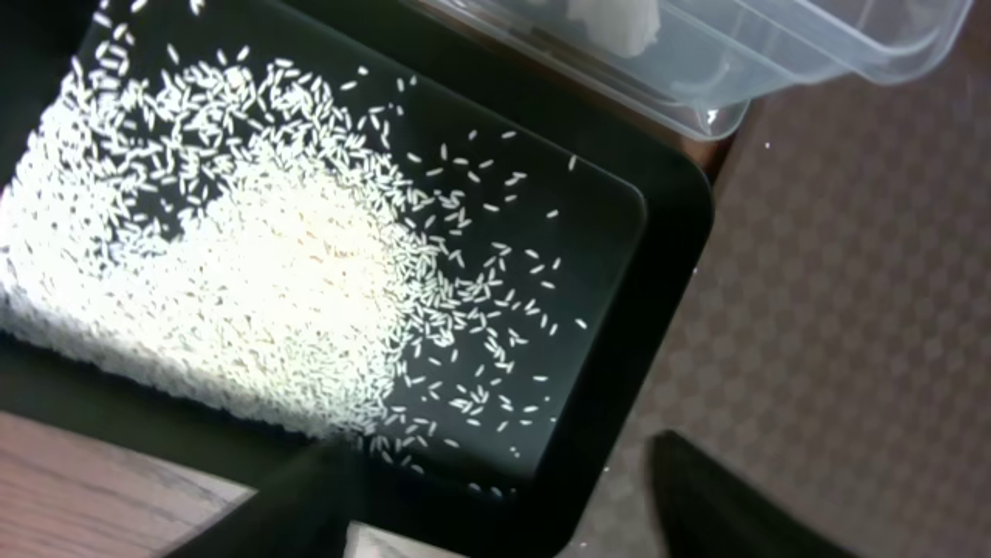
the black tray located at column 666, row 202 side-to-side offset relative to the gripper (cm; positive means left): -8
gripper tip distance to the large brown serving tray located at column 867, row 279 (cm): 27
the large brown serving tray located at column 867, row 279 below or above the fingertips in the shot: above
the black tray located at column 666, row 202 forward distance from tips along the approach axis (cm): 15
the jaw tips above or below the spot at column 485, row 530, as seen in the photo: above
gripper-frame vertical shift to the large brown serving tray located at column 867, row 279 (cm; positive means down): 5
